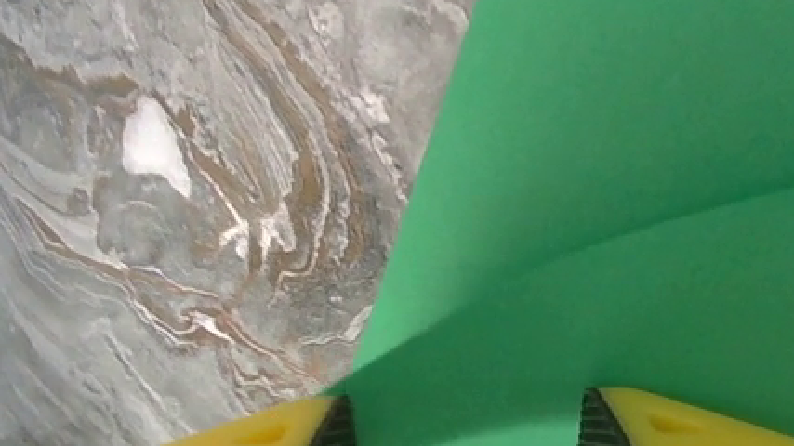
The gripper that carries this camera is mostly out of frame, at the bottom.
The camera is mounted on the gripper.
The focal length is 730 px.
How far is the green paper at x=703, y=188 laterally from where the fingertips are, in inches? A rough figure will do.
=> right: 1 in
